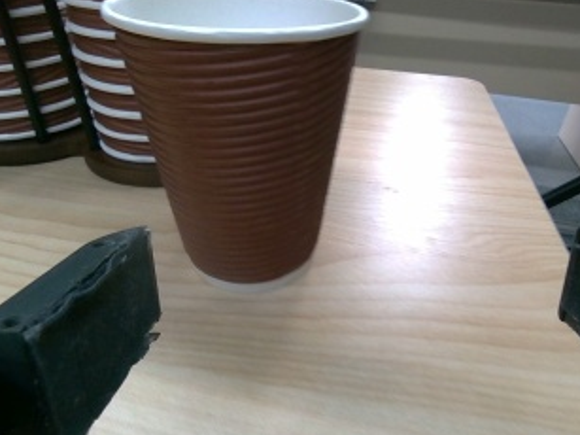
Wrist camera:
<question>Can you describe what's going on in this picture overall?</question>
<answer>A brown ribbed cup with a white rim stands on a pale wood-grain table, between two dark gripper fingers at the sides of the view. Behind it on the left, stacks of similar brown cups with white rims sit in a dark holder. A bright patch of light reflects off the table on the right.</answer>
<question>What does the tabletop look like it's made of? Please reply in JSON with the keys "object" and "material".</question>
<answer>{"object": "tabletop", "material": "light wood or wood-look laminate"}</answer>
<question>For this image, determine the depth of point 363,44. A rough figure will do.</question>
<answer>About 154 cm.</answer>
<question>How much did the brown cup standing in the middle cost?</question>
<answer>The photo doesn't show what the cup cost, so I can't tell.</answer>
<question>How far is point 152,133 from me, looking through this camera? A rough figure will do.</question>
<answer>About 15 cm.</answer>
<question>What's the spatial distance between point 305,123 and the cup seen at 240,133? A rough figure will do.</question>
<answer>About 2 cm.</answer>
<question>Say whether the cup seen at 240,133 is located less than 29 cm from the camera that shot this.</question>
<answer>Yes.</answer>
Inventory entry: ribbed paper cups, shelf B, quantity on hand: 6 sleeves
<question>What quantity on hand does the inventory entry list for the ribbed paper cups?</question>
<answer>6 sleeves</answer>
